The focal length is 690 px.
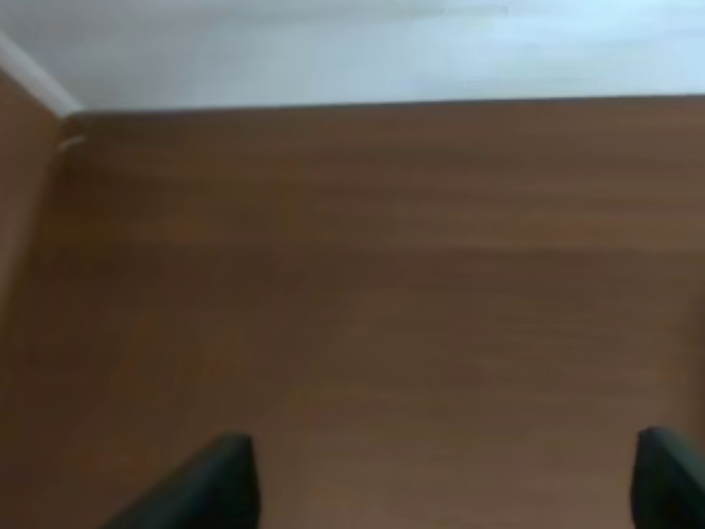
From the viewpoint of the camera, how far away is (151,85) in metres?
0.70

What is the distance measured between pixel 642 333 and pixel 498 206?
0.526ft

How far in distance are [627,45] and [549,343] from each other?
25.2cm

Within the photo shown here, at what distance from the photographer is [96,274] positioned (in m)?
0.68

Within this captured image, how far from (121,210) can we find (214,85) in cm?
15.0

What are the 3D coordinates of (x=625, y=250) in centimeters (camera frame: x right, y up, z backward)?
(22.1, 1.1, -53.2)

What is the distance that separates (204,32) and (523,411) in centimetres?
41.6

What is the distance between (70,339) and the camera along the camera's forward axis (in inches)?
25.77

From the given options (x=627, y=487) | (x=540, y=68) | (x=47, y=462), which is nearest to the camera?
(x=627, y=487)

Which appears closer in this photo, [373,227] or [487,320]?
[487,320]

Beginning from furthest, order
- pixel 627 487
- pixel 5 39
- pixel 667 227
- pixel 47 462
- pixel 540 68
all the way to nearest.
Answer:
pixel 5 39, pixel 47 462, pixel 540 68, pixel 667 227, pixel 627 487

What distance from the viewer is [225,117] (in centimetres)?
70.9

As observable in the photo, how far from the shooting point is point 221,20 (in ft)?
1.94

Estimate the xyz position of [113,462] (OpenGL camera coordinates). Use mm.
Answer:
(-189, -158, -595)

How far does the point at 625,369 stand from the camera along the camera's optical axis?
49.7 centimetres

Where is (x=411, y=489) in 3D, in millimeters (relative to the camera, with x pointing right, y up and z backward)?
(45, -165, -513)

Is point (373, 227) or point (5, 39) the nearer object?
point (373, 227)

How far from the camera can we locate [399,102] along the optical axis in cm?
65.5

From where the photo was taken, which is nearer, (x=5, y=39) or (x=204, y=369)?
(x=204, y=369)

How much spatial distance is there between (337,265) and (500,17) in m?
0.25

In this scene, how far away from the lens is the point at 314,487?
1.758 feet

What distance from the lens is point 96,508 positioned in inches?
22.93

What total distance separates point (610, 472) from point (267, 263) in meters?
0.33
